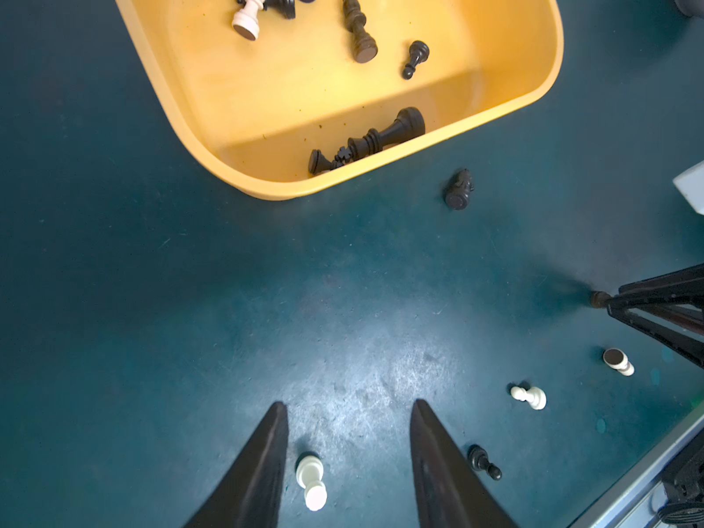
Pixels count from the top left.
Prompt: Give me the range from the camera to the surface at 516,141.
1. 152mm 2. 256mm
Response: 2

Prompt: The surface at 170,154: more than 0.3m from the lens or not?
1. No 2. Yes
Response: 1

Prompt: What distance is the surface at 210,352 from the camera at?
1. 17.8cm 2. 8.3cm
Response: 1

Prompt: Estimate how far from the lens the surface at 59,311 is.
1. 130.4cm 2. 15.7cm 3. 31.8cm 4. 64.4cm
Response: 2

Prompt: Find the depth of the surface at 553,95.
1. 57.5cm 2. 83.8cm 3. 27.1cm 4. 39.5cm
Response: 3

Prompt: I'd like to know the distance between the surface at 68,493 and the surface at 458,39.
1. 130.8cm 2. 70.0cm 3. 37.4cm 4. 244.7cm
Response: 3

